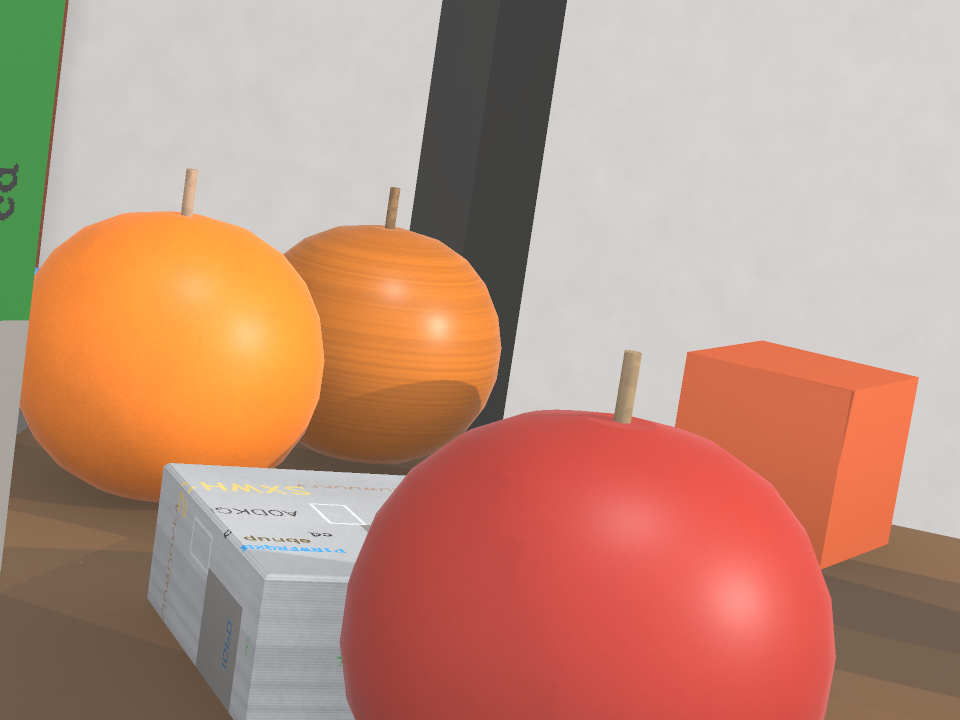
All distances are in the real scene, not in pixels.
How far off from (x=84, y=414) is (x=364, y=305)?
88 mm

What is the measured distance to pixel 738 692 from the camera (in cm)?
29.2

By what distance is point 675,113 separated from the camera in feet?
10.654

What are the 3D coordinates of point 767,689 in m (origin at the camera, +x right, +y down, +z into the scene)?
(0.038, 0.044, 0.295)

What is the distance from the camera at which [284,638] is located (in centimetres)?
35.3

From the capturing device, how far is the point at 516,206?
61.50 inches

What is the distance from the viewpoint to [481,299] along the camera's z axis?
0.544m

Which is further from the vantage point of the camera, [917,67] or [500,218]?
[917,67]

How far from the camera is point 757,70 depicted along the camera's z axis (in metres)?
3.225

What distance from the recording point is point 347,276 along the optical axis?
20.83 inches

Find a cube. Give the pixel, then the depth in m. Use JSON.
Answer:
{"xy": [808, 434], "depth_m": 0.516}

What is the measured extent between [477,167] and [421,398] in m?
0.934

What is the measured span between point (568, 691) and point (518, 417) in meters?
0.047

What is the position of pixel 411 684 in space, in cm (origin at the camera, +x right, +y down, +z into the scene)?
(-0.9, 4.3, 29.7)

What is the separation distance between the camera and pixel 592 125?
326.3 centimetres

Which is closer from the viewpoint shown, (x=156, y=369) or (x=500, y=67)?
(x=156, y=369)

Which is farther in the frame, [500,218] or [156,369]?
[500,218]

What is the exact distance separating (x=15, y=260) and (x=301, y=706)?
13.1cm
